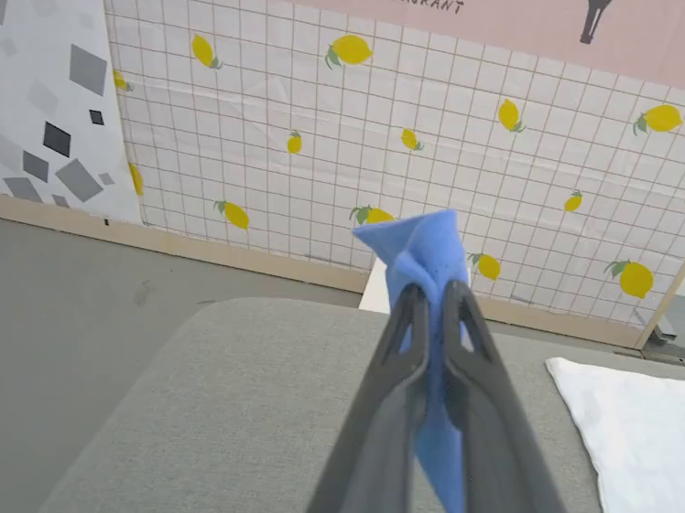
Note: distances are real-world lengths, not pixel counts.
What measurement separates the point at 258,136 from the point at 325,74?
203 millimetres

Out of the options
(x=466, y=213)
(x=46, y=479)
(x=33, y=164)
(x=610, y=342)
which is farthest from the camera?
(x=33, y=164)

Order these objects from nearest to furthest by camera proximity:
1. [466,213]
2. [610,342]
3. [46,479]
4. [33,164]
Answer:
[46,479] → [466,213] → [610,342] → [33,164]

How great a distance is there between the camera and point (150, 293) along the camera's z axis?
1130mm

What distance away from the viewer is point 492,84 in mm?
798

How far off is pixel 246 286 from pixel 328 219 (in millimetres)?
273

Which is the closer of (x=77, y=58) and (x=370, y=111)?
(x=370, y=111)

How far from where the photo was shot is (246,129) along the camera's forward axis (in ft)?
3.220

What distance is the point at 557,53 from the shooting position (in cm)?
74.1

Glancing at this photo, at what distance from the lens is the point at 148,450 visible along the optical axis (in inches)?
15.43

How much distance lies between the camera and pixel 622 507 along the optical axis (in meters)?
0.330

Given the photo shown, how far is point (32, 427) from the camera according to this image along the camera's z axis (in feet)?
2.748

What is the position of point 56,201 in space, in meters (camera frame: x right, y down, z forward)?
(-0.706, -0.137, 1.234)

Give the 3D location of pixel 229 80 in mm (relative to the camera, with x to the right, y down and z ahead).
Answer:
(-219, -349, 934)

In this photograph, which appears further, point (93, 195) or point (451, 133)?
point (93, 195)

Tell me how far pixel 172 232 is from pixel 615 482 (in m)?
1.097

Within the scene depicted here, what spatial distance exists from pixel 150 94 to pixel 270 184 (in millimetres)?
294

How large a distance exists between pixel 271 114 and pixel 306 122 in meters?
0.072

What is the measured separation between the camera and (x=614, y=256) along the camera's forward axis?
910 millimetres

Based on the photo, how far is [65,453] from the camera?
794mm

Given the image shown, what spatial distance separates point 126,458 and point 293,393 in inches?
5.53

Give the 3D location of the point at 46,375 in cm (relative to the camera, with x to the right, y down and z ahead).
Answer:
(-55.5, 22.6, 92.9)

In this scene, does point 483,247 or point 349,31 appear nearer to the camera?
point 349,31
